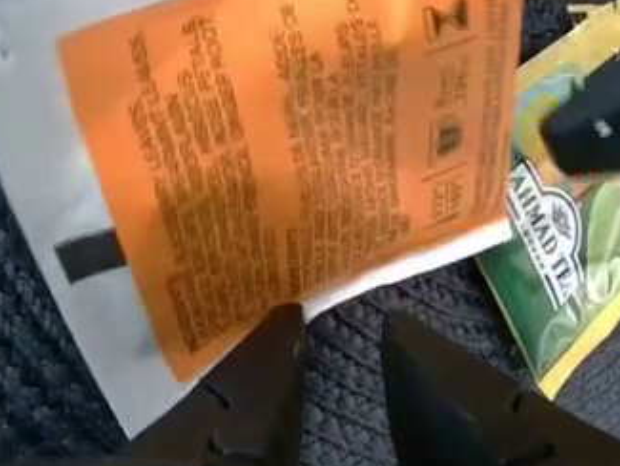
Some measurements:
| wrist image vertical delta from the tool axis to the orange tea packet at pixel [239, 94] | 0.04 meters up |
